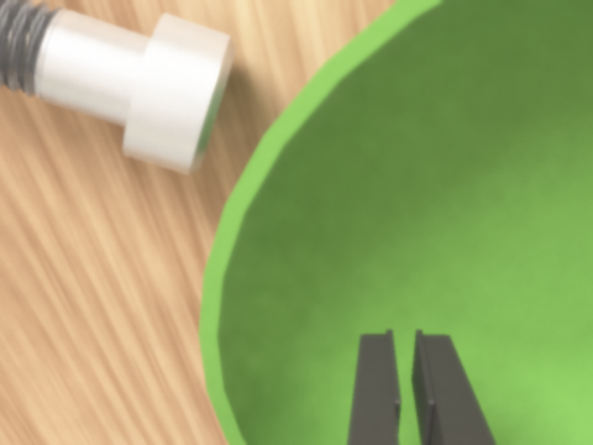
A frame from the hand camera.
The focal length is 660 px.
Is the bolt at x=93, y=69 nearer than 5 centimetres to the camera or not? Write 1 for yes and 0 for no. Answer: 0
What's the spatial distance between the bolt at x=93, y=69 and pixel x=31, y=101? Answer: Approx. 3.1 centimetres
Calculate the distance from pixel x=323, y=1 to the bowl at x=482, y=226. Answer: Approx. 5.6 centimetres
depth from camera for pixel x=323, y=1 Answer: Approx. 11.8 centimetres
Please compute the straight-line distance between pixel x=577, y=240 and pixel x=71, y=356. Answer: Approx. 12.1 centimetres
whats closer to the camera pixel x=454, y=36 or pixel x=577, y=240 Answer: Pixel x=454, y=36
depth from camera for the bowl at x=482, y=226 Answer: Approx. 13.8 centimetres
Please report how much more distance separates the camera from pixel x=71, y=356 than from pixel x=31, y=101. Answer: Approx. 3.5 centimetres
